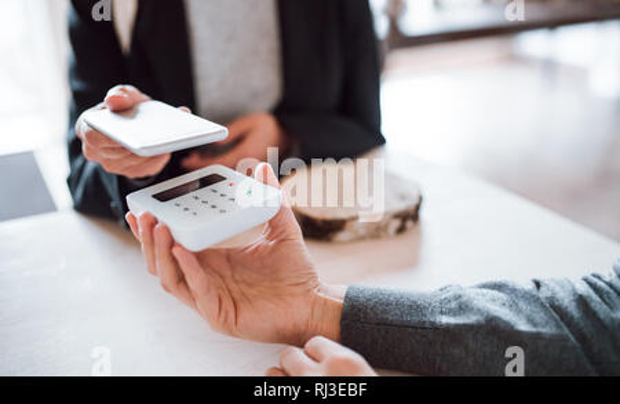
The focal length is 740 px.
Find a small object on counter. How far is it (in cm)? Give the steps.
Location: (356, 217)
Edge pixels: (299, 222), (420, 204)
Apparent size = √((420 − 299)² + (222 − 204)²) = 122 px
Physical size ≈ 12.0 cm
Distance = focal length × physical size ÷ apparent size = 740 × 12.0 ÷ 122 = 72.8 cm
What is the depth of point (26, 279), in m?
0.674
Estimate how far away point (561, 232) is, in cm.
74.1
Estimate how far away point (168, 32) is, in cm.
79.2
